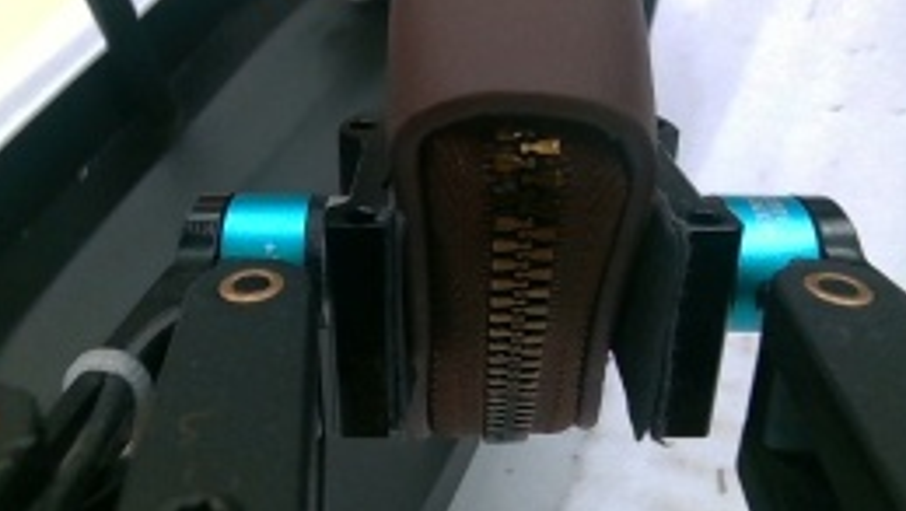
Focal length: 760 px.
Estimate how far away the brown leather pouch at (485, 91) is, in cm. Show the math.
True size ≈ 2.8 cm
Edges: (393, 91), (652, 91)
Apparent size = 652 - 393 = 259 px
Depth = focal length * true size / apparent size = 760 * 2.8 / 259 = 8.2 cm
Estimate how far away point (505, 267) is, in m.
0.090
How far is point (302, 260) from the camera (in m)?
0.088
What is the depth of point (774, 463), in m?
0.078
